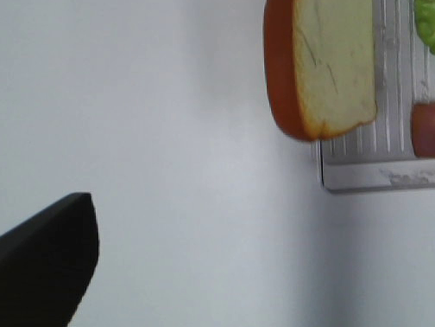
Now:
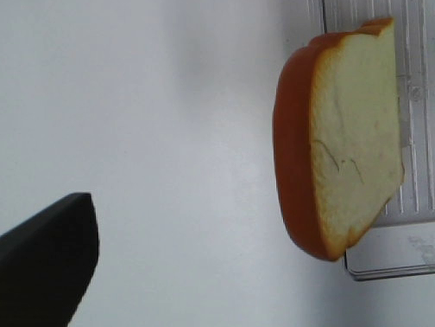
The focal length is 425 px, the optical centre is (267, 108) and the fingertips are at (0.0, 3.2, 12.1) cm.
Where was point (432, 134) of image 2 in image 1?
[403, 81]
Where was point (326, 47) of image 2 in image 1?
out of view
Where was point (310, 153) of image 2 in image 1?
[292, 36]
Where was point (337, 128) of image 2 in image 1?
[316, 31]
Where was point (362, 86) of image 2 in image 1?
[340, 11]
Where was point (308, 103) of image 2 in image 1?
out of view
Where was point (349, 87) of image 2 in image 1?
[328, 4]
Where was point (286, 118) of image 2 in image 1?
[275, 8]
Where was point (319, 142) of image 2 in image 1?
[300, 32]
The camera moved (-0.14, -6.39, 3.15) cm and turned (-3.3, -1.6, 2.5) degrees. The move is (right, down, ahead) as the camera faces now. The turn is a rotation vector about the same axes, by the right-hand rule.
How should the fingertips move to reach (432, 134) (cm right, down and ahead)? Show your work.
In image 1: (403, 81)
Lens distortion: small
Without the rotation = (403, 81) rotated by (3.3, 1.6, -2.5) degrees = (415, 50)
Parallax in y = 50 - 134 = -84 px
Pixels from centre = 50 - 108 = -58 px
Depth = (focal length * move down - pixels from centre * move ahead) / parallax = (425 * (-6.39) - (-58) * 3.15) / (-84) = (-2715.75 - (-182.7)) / (-84) = -2533.05 / (-84) = 30.2 cm
Right of the camera = (x - centre x) * depth / focal length = (432 - 267) * 30.2 / 425 = 11.7 cm
Down from the camera = (y - centre y) * depth / focal length = (134 - 108) * 30.2 / 425 = 1.8 cm
From the fingertips = (right, down, depth) - fingertips = (11.7, 1.8, 30.2) - (0.0, 3.2, 12.1) = (11.7, -1.4, 18.1) cm
Is that point where the fingertips would close? no
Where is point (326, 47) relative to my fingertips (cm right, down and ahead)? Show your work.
In image 1: out of view, so can't triangulate
Depth ≈ 19.0 cm
Right of the camera = (x - centre x) * depth / focal length = (326 - 267) * 19.0 / 425 = 2.6 cm
Down from the camera = (y - centre y) * depth / focal length = (47 - 108) * 19.0 / 425 = -2.7 cm
From the fingertips = (right, down, depth) - fingertips = (2.6, -2.7, 19.0) - (0.0, 3.2, 12.1) = (2.6, -5.9, 6.9) cm
Is that point where the fingertips would close? no
